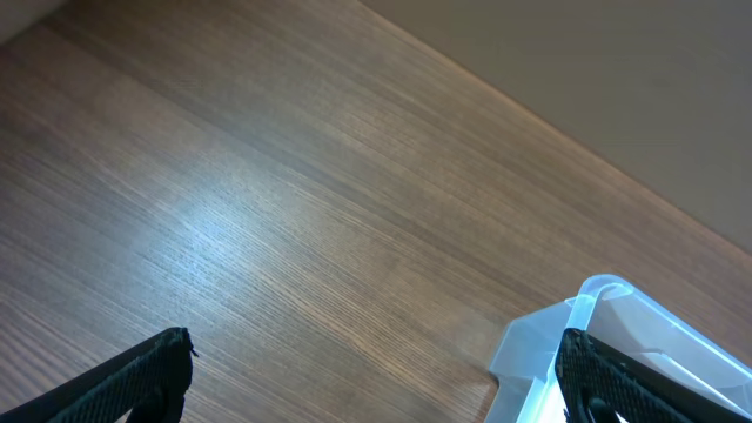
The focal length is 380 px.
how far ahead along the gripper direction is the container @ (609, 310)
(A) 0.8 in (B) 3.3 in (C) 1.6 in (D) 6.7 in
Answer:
D
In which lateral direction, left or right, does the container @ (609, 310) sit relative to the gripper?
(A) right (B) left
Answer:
A
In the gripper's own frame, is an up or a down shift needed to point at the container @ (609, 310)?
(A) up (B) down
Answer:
B
